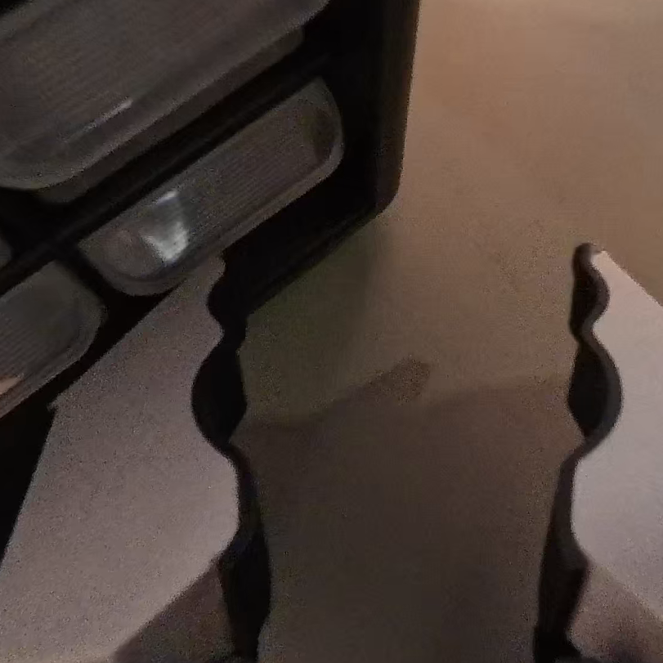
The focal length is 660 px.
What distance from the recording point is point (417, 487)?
167mm

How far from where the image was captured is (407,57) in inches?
4.56

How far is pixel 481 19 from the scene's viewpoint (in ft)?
0.647

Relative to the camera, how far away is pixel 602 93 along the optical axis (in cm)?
18.9
